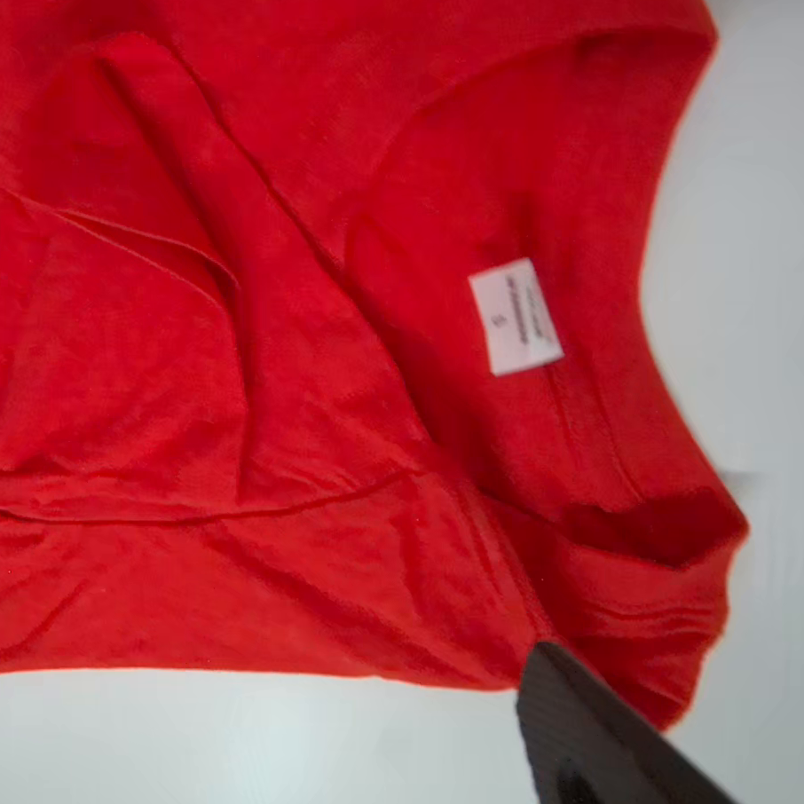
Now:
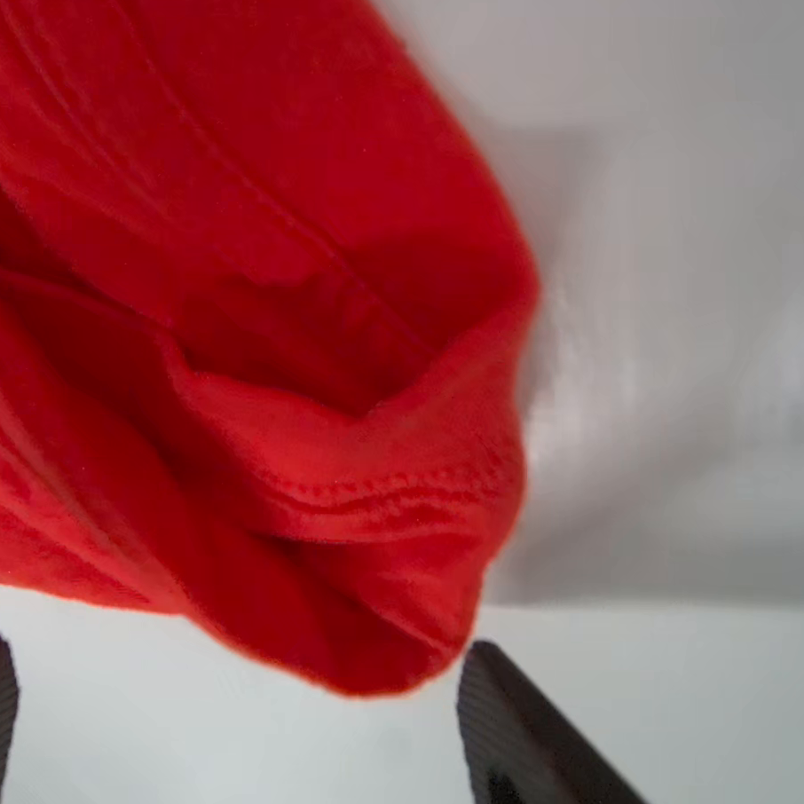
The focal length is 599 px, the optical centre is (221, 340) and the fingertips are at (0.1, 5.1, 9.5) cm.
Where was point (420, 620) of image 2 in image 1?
[668, 685]
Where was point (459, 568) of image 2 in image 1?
[694, 653]
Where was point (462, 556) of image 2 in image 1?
[698, 646]
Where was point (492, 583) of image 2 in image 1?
[706, 664]
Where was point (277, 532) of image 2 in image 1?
[588, 632]
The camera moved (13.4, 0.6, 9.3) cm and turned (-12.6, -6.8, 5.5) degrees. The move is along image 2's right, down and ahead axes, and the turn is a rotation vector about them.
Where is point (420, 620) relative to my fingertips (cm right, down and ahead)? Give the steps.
Match in image 1: (668, 685)
Lens distortion: small
Without the rotation = (668, 685) rotated by (12.6, 6.8, -5.5) degrees = (766, 506)
Parallax in x = 766 - 420 = 346 px
Pixels from centre = 766 - 221 = 545 px
Depth = (focal length * move right - pixels from centre * move ahead) / parallax = (599 * 13.4 - 545 * 9.3) / 346 = (8026.6 - 5068.5) / 346 = 2958.1 / 346 = 8.5 cm
Right of the camera: about 2.8 cm
Down from the camera: about 3.7 cm
From the fingertips = (right, down, depth) - fingertips = (2.8, 3.7, 8.5) - (0.1, 5.1, 9.5) = (2.7, -1.4, -1.0) cm
If I closed now, would that point be between the fingertips? maybe
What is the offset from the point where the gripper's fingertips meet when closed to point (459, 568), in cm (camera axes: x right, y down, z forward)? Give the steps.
Match in image 1: (694, 653)
Lens distortion: small
Without the rotation = (694, 653) rotated by (12.6, 6.8, -5.5) degrees = (799, 475)
Parallax in x = 799 - 459 = 340 px
Pixels from centre = 799 - 221 = 578 px
Depth = (focal length * move right - pixels from centre * move ahead) / parallax = (599 * 13.4 - 578 * 9.3) / 340 = (8026.6 - 5375.4) / 340 = 2651.2 / 340 = 7.8 cm
Right of the camera: about 3.1 cm
Down from the camera: about 2.8 cm
From the fingertips = (right, down, depth) - fingertips = (3.1, 2.8, 7.8) - (0.1, 5.1, 9.5) = (3.0, -2.3, -1.7) cm
If I closed now, would that point be between the fingertips? no
